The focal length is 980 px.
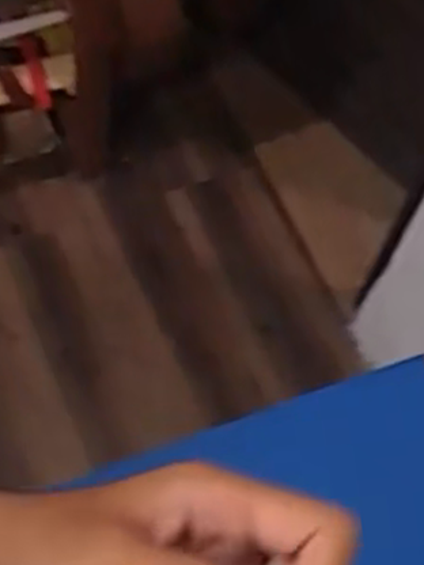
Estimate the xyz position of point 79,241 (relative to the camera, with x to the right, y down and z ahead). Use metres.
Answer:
(-0.246, -0.076, 1.840)

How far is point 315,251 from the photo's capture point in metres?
2.115

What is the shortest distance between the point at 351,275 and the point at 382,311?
39.0 centimetres

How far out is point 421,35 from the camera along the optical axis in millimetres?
1905

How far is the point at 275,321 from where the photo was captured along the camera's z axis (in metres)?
1.878

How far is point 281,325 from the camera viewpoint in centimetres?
187.5

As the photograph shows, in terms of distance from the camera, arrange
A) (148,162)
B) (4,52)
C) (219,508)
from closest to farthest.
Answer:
(219,508)
(4,52)
(148,162)

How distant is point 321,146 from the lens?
2052 millimetres

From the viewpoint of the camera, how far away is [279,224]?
2.091 meters

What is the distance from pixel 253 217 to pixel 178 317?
0.294m

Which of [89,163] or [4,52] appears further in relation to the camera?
[89,163]

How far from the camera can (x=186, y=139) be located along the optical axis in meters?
2.005

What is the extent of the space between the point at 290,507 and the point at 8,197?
5.450 feet

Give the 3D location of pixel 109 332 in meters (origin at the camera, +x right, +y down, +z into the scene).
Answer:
(-0.184, 0.088, 1.770)

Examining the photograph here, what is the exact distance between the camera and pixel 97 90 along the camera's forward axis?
6.257 feet

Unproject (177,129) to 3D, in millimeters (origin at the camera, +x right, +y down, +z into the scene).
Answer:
(-71, -292, 1986)

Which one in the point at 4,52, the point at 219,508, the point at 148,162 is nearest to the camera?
the point at 219,508

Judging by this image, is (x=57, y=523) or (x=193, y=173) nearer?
(x=57, y=523)

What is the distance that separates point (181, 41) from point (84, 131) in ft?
0.877

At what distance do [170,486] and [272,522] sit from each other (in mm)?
33

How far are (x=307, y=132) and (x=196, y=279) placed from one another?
375 millimetres

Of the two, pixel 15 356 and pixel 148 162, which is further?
pixel 148 162

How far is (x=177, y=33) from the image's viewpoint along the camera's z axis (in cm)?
183.9
